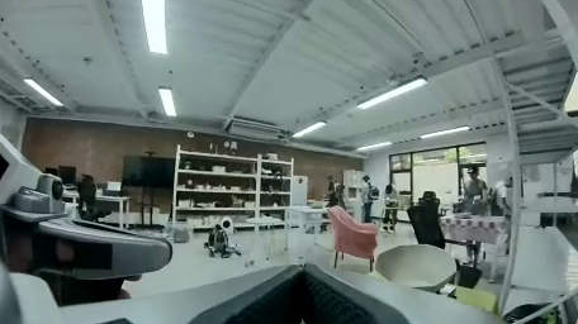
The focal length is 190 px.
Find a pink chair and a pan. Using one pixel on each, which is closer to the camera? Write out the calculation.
Pink chair: at (353, 233), depth: about 238.6 cm
Pan: at (430, 266), depth: about 64.9 cm
Comparison: 64.9 < 238.6
Answer: pan
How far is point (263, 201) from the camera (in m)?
4.998
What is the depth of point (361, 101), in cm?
303.3
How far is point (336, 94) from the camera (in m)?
3.486
